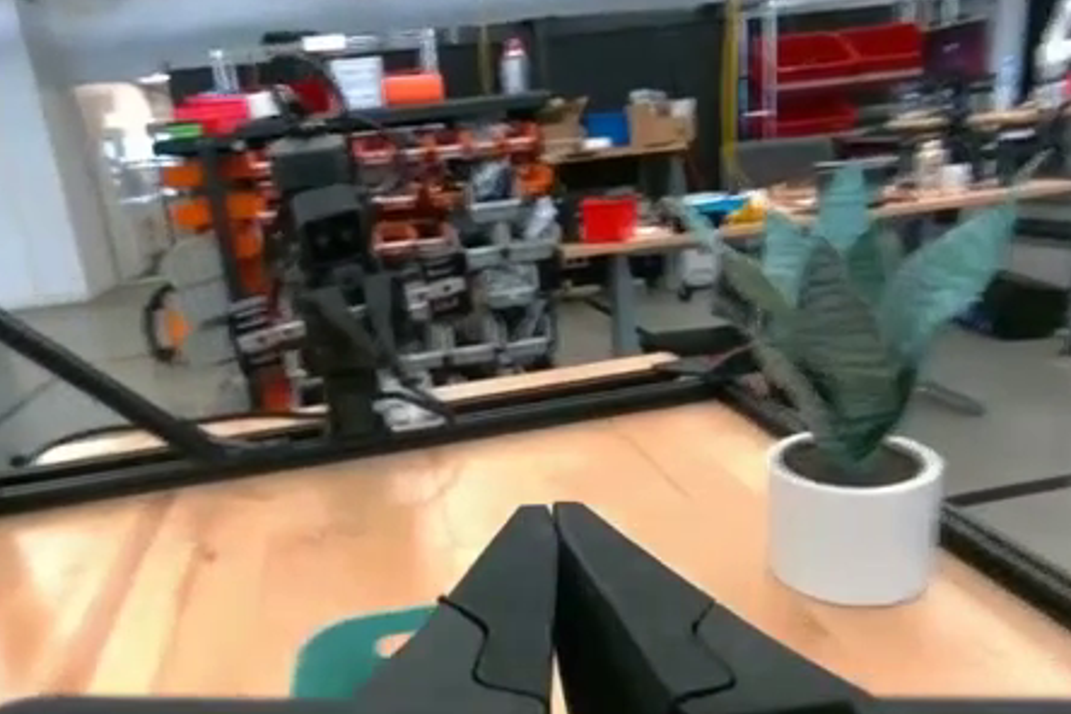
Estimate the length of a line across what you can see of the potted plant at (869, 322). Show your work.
Physical span ≈ 24.3 cm
Edges: (837, 173), (927, 583)
Apparent span = √((927 - 837)² + (583 - 173)²) = 420 px
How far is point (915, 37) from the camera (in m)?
3.552
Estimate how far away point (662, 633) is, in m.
0.068
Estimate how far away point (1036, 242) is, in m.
3.485
